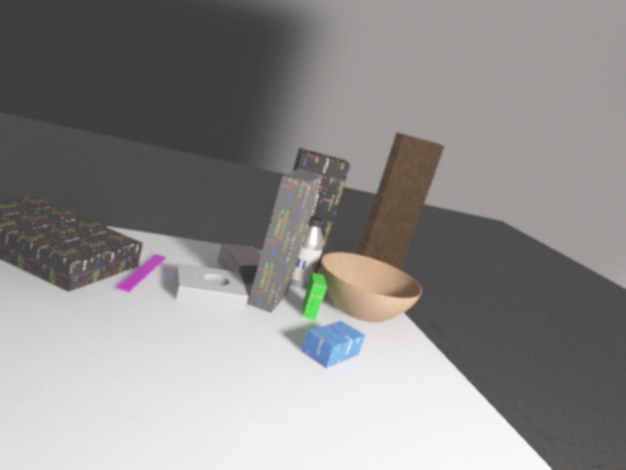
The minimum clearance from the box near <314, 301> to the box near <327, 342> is 6 cm.
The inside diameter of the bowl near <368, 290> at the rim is 19 cm.
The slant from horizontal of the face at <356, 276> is 57 degrees.
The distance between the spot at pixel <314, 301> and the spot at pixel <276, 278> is 8 cm.
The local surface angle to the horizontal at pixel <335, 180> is 90 degrees.
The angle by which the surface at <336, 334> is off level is 0 degrees.
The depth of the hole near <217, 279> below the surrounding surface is 1 cm.
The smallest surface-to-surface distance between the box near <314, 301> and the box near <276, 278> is 4 cm.
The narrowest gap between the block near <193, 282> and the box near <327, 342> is 14 cm.
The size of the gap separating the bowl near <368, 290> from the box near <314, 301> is 1 cm.
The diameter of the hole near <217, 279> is 4 cm.
